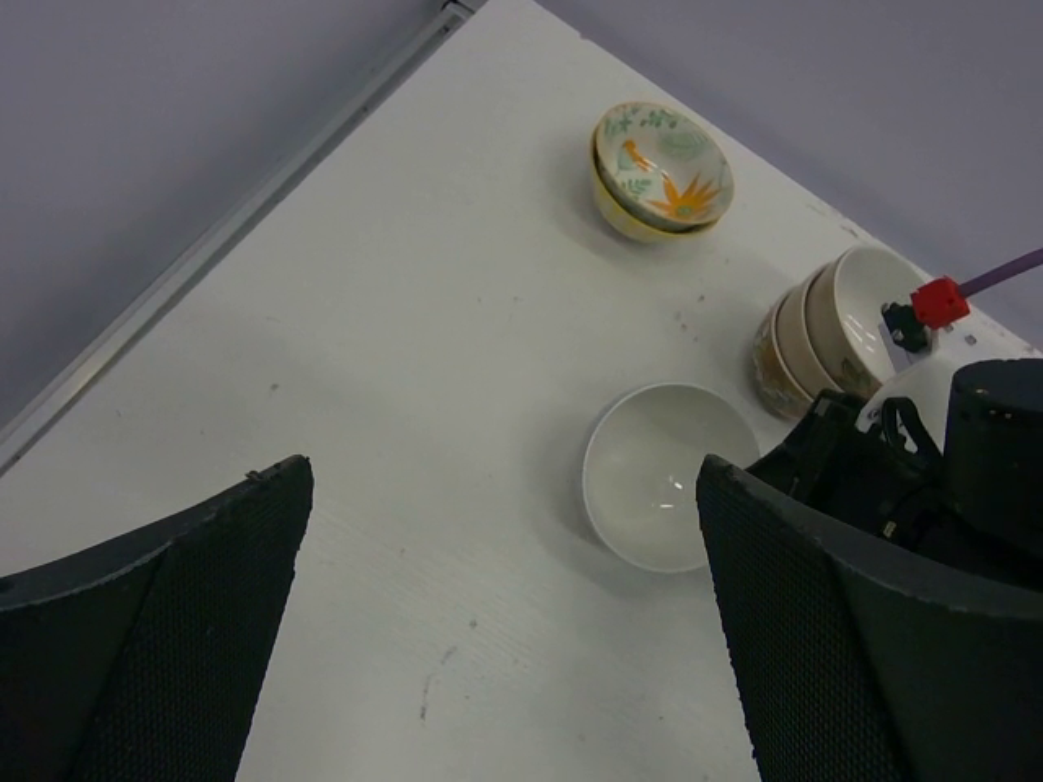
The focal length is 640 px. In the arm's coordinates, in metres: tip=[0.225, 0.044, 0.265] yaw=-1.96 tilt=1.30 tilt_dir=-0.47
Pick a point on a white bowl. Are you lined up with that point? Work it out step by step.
White bowl: pixel (649, 443)
Where the gripper would land if it went straight down: (382, 619)
Offset right in the picture ~ 0.180 m
Offset up in the picture ~ 0.129 m
Picture right, in the arm's axes = (cos(yaw), sin(yaw)) = (cos(-1.96), sin(-1.96)) = (-0.379, -0.925)
Picture up, in the arm's axes = (-sin(yaw), cos(yaw)) = (0.925, -0.379)
Move = offset right * picture right + offset up * picture up = 0.180 * (-0.379, -0.925) + 0.129 * (0.925, -0.379) = (0.051, -0.215) m
Target = tip + move = (0.225, 0.044) + (0.051, -0.215) = (0.276, -0.171) m
Distance to move = sqrt(0.051**2 + (-0.215)**2) = 0.221 m
Lined up (within 0.02 m)? 0.221 >= 0.02, so no
